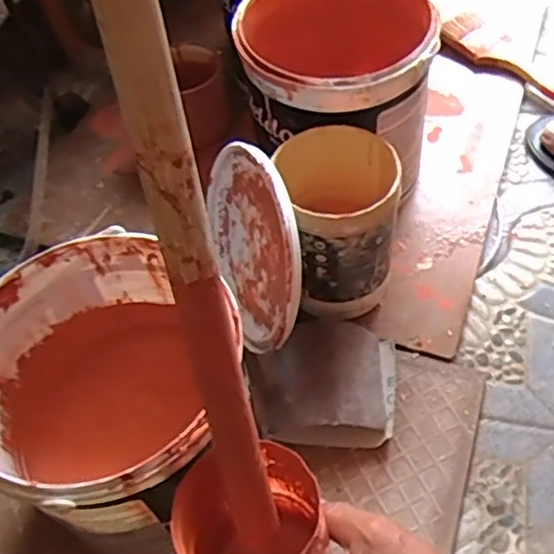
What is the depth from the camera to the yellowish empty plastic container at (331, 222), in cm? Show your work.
Edges: (325, 126), (363, 315)
True span across the line of sight ~ 17.3 cm
Span in the image = sqrt((363 - 325)**2 + (315 - 126)**2) = 193 px
Focal length ~ 660 px
Distance from the camera = focal length * true span / span in the image = 660 * 17.3 / 193 = 59.2 cm
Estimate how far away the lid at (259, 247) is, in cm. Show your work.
Edges: (232, 141), (283, 344)
True span across the line of sight ~ 18.2 cm
Span in the image = sqrt((283 - 232)**2 + (344 - 141)**2) = 209 px
Distance from the camera = focal length * true span / span in the image = 660 * 18.2 / 209 = 57.5 cm
